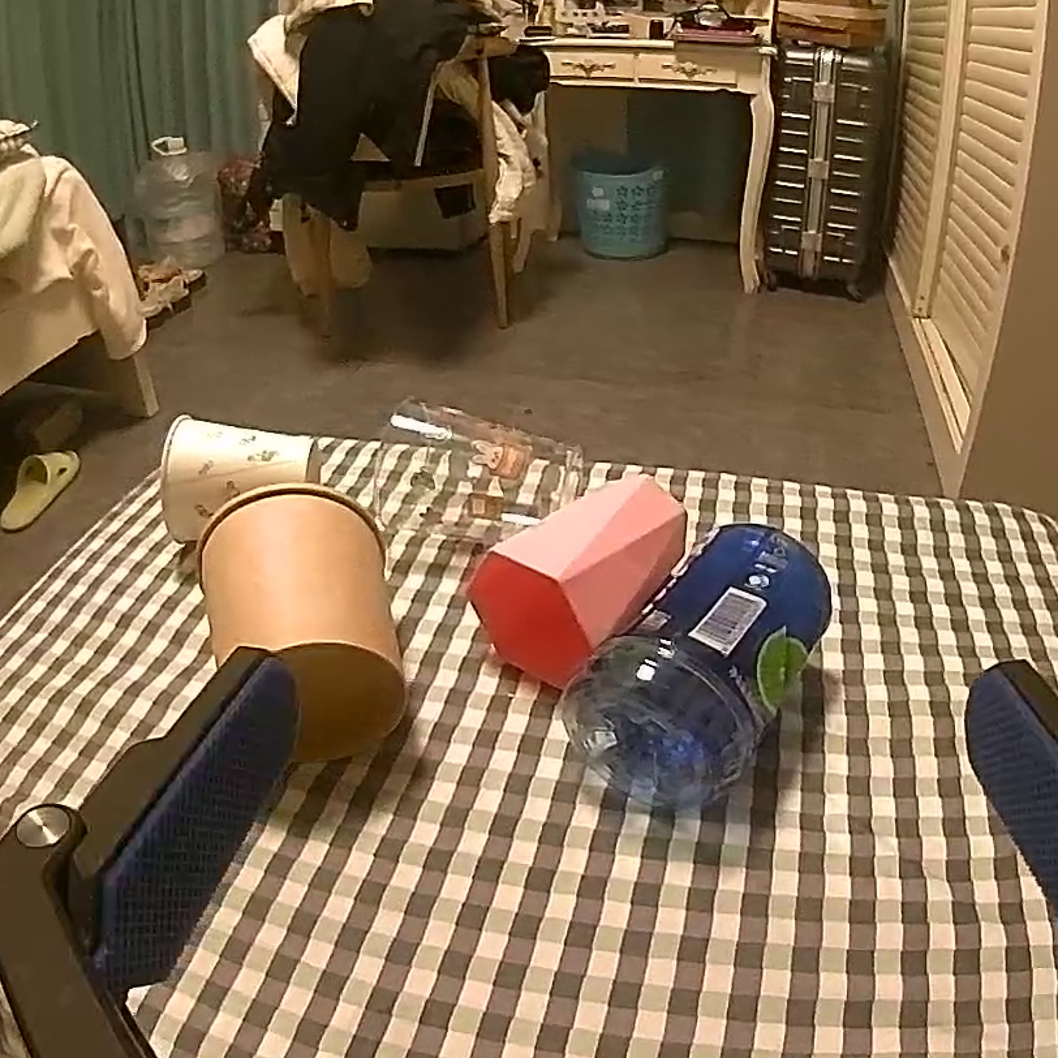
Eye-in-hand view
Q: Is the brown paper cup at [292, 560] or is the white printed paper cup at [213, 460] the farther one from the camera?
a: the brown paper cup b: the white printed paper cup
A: b
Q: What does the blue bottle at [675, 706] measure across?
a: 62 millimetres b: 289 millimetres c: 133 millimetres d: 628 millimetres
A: a
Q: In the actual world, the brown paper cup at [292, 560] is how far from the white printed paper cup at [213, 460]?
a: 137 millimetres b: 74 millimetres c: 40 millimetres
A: a
